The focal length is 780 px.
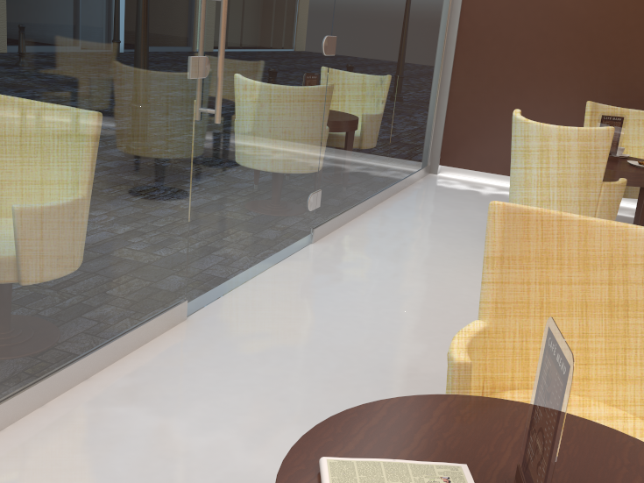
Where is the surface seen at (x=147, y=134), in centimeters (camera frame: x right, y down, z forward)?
(-71, -44, 318)

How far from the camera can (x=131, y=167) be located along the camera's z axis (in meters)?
3.12

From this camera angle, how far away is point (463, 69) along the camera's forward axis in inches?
311

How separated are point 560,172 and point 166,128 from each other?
2.51 meters

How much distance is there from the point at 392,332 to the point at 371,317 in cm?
20

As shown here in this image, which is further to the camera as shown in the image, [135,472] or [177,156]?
[177,156]

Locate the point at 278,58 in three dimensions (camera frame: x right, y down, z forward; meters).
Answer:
(-0.24, -0.99, 4.21)

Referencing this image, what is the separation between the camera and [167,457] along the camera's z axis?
8.57 ft

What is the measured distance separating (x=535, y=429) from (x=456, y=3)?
7009 millimetres

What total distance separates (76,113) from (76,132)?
0.07 m

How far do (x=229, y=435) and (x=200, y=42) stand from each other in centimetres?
171

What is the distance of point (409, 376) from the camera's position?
3403mm

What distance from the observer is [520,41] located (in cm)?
763

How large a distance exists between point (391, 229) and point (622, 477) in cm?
438

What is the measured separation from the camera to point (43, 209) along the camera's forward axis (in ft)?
8.78

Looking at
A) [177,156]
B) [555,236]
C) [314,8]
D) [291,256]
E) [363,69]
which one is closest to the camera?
[555,236]

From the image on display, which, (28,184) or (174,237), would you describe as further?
(174,237)

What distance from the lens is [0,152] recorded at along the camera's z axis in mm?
2438

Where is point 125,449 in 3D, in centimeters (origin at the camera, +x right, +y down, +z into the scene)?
(-67, 71, 263)

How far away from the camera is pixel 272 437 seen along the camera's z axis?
9.18ft

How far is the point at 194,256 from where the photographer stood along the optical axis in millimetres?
3746

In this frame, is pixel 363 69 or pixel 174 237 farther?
pixel 363 69

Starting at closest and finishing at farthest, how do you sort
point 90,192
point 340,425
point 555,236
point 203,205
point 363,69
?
1. point 340,425
2. point 555,236
3. point 90,192
4. point 203,205
5. point 363,69
